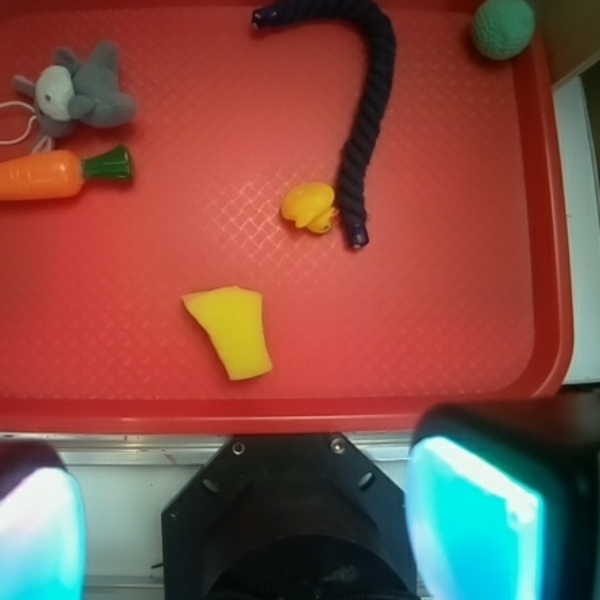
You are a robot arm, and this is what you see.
Suppose the fingers open to 2 centimetres. Is the small yellow duck narrow enough to slip between them? (Y/N) Answer: N
On screen, is the small yellow duck positioned down or up compared with the yellow sponge wedge? Answer: up
As seen in the frame, should the tray located at column 243, row 395 be carried up or down to reach the small yellow duck? Answer: up
Toward the carrot located at column 34, row 175, how far does the tray located at column 243, row 395 need to go in each camera direction: left/right, up/down, forward/back? Answer: 13 centimetres to the left / 14 centimetres up / 1 centimetre back
Image-space vertical direction of the tray located at column 243, row 395 relative to the grey plush mouse: up or down? Answer: down
Toward which side of the frame must the yellow sponge wedge be moved to get to the grey plush mouse? Say left or right. Answer: left
With respect to the image's vertical axis, is the green knitted ball displaced down or up from the carrot? Answer: up
